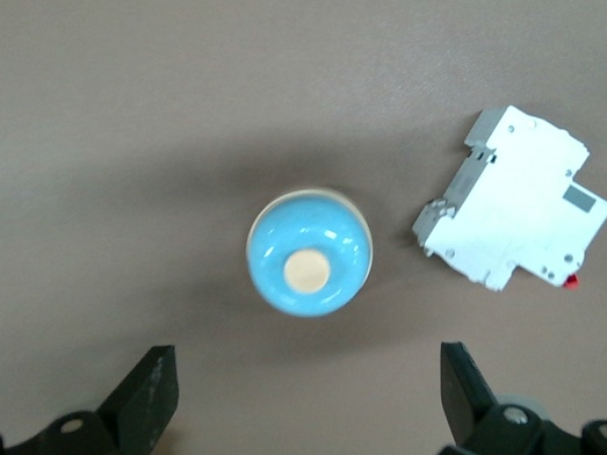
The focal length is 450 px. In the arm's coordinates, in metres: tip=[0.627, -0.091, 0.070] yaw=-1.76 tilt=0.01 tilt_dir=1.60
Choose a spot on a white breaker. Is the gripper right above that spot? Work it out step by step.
White breaker: pixel (512, 210)
Spot straight below the gripper: (314, 309)
Offset right in the picture ≈ 0.089 m
Offset up in the picture ≈ 0.045 m
Picture right, in the arm's axes = (cos(yaw), sin(yaw)) = (cos(-1.76), sin(-1.76)) = (-0.188, -0.982)
Picture up, in the arm's axes = (-sin(yaw), cos(yaw)) = (0.982, -0.188)
Move = offset right × picture right + offset up × picture up = 0.089 × (-0.188, -0.982) + 0.045 × (0.982, -0.188) = (0.027, -0.096) m
New position = tip + move = (0.627, -0.091) + (0.027, -0.096) = (0.654, -0.187) m
Distance to move = √(0.027² + (-0.096)²) = 0.100 m
Lined up (within 0.02 m)? 0.100 ≥ 0.02, so no
